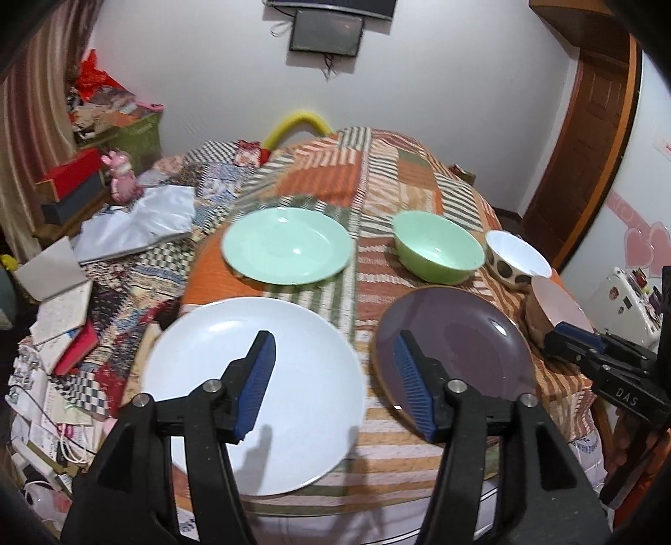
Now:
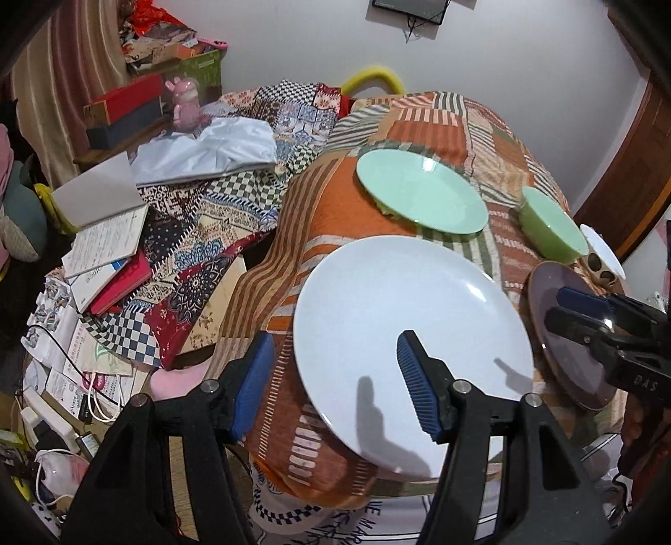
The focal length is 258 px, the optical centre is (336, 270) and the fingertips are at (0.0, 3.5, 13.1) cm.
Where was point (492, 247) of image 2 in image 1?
[349, 288]
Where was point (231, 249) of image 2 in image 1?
[145, 317]
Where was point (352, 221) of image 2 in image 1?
[207, 289]
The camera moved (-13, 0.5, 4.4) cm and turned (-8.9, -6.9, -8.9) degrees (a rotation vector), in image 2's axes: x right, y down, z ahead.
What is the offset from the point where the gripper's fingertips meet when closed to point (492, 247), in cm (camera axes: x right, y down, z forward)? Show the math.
Match in image 1: (349, 288)
Lens distortion: too large to triangulate
Estimated depth ~ 26.2 cm
Right of the camera ~ 18.4 cm
Down from the camera ~ -2.7 cm
From the fingertips = (right, down, depth) - fingertips = (18.4, -2.7, 26.2) - (0.0, 3.5, 13.1) = (18.4, -6.2, 13.1) cm
Between the fingers? no
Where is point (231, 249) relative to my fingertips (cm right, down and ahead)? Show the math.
Match in image 1: (145, 317)
Lens distortion: too large to triangulate
Estimated depth ~ 32.0 cm
Right of the camera ~ -13.8 cm
Down from the camera ~ -2.8 cm
From the fingertips = (right, down, depth) - fingertips = (-13.8, -2.8, 32.0) - (0.0, 3.5, 13.1) = (-13.8, -6.3, 18.9) cm
Between the fingers? no
